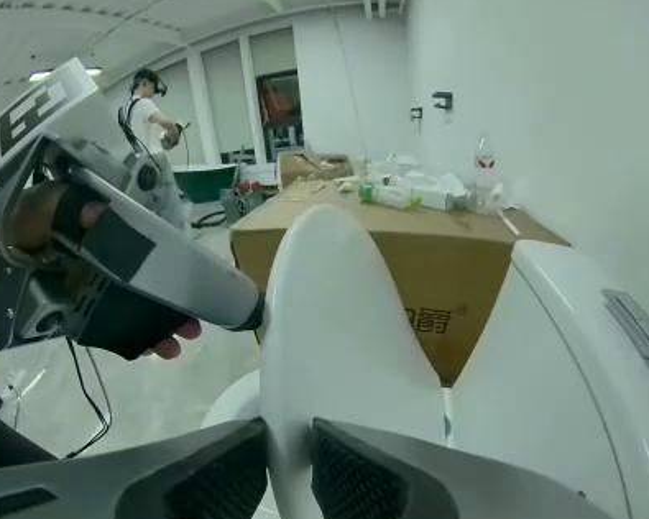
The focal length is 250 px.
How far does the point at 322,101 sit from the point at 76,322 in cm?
404.0

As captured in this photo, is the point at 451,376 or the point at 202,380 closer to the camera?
the point at 451,376

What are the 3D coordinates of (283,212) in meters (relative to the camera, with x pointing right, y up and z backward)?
(-0.110, 0.129, -0.672)

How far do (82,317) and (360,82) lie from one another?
404.1 centimetres

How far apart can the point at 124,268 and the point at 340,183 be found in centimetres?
96.3

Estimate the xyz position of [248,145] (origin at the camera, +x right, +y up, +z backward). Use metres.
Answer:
(-1.235, 1.980, -4.009)

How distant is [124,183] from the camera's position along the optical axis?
11.7 centimetres

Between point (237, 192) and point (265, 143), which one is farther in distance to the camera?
point (265, 143)

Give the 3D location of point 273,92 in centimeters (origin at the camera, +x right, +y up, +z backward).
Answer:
(-73.4, 267.9, -361.9)

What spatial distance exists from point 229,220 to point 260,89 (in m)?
2.532

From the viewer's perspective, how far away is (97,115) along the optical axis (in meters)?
0.091

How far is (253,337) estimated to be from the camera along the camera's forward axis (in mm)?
1133

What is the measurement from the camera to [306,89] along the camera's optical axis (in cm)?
336.3

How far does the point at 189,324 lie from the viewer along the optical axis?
11.9 cm

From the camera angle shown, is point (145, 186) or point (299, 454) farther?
point (145, 186)

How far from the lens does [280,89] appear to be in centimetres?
357.0

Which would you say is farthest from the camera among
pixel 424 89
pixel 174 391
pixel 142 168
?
pixel 424 89

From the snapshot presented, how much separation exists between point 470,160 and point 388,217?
0.464 meters

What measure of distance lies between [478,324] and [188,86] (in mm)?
5019

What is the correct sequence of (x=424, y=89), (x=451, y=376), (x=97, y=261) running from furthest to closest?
(x=424, y=89), (x=451, y=376), (x=97, y=261)

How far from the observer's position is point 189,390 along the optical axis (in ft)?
2.738

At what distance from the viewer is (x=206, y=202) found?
3.633m

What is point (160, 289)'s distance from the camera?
3.29 inches
